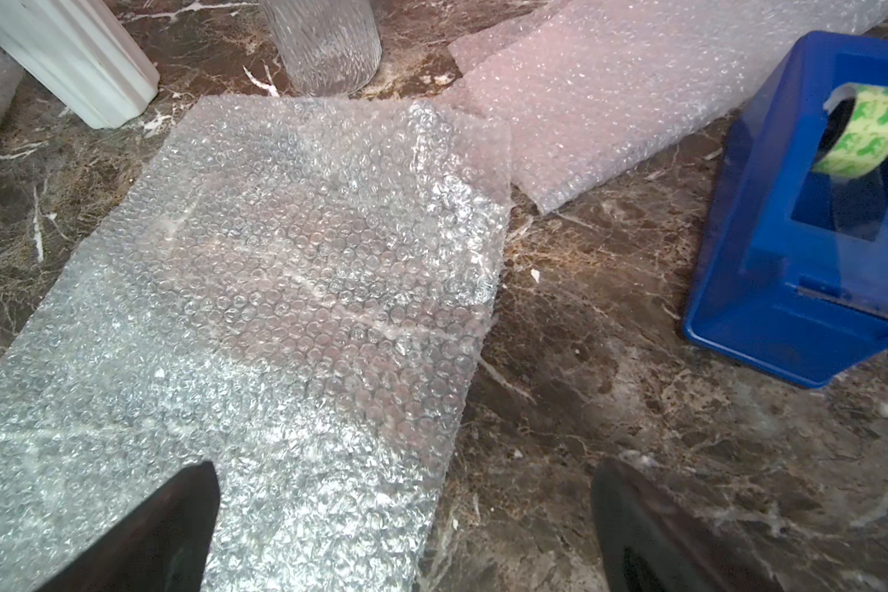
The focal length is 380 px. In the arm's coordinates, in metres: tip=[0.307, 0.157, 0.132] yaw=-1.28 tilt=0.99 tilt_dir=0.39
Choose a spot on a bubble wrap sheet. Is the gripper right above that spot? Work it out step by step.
Bubble wrap sheet: pixel (270, 301)
Where the gripper would land: (432, 494)
Gap right in the picture ≈ -0.103 m
Gap up in the picture ≈ 0.104 m
Picture right, in the arm's axes = (cos(yaw), sin(yaw)) = (cos(-1.28), sin(-1.28)) = (0.287, -0.958)
Picture up, in the arm's axes = (-sin(yaw), cos(yaw)) = (0.958, 0.287)
Move = gap right × picture right + gap up × picture up = -0.103 × (0.287, -0.958) + 0.104 × (0.958, 0.287) = (0.070, 0.129) m
New position = tip + move = (0.307, 0.157) + (0.070, 0.129) = (0.377, 0.286) m
Distance to move = √(0.070² + 0.129²) = 0.147 m
Lined up (within 0.02 m)? 0.147 ≥ 0.02, so no
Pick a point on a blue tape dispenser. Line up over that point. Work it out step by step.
Blue tape dispenser: pixel (816, 223)
Where the gripper would land: (432, 494)
Gap right in the picture ≈ 0.188 m
Gap up in the picture ≈ 0.104 m
Picture right, in the arm's axes = (cos(yaw), sin(yaw)) = (cos(-1.28), sin(-1.28)) = (0.287, -0.958)
Picture up, in the arm's axes = (-sin(yaw), cos(yaw)) = (0.958, 0.287)
Move = gap right × picture right + gap up × picture up = 0.188 × (0.287, -0.958) + 0.104 × (0.958, 0.287) = (0.154, -0.150) m
New position = tip + move = (0.307, 0.157) + (0.154, -0.150) = (0.461, 0.007) m
Distance to move = √(0.154² + (-0.150)²) = 0.215 m
Lined up before the move (within 0.02 m)? 0.215 ≥ 0.02, so no
